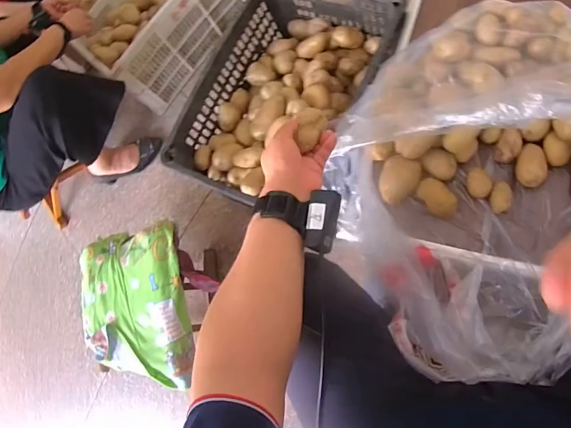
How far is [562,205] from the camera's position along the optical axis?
1.834 feet

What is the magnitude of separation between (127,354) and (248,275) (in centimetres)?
55.9

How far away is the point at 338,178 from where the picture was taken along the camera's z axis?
0.660 metres

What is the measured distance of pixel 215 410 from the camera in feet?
1.049

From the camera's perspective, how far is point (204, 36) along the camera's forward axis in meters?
1.107

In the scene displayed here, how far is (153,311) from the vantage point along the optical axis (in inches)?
31.37

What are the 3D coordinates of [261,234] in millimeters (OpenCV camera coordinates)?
(-27, 22, 455)

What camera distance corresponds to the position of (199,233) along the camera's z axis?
3.483 feet

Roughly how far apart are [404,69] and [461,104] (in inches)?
4.76

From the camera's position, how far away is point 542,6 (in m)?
0.530

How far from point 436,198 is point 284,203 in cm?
26.0

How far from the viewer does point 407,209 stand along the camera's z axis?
2.132 ft

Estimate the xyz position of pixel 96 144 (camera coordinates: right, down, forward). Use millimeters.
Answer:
(-498, -162, 961)

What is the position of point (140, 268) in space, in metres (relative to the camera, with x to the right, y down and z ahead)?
(-0.312, 0.116, 0.819)

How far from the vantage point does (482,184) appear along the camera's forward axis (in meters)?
0.586
